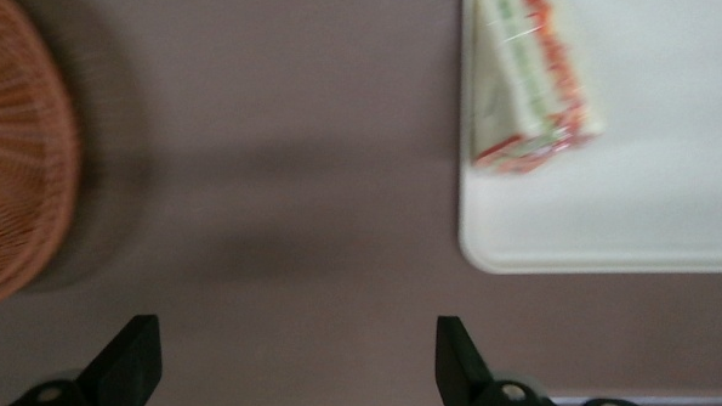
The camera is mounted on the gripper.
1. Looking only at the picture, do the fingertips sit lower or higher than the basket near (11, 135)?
lower
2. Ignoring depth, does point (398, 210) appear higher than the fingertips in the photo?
yes
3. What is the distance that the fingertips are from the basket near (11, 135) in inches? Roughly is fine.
around 14 in
